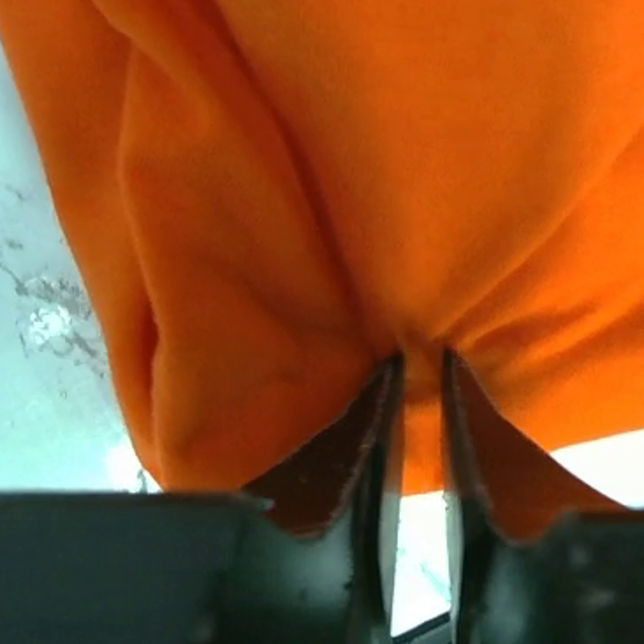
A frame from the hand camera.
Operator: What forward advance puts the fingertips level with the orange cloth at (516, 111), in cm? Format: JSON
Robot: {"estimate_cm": 2.6}
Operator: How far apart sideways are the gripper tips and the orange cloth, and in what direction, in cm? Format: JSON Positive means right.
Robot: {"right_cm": 1.8}
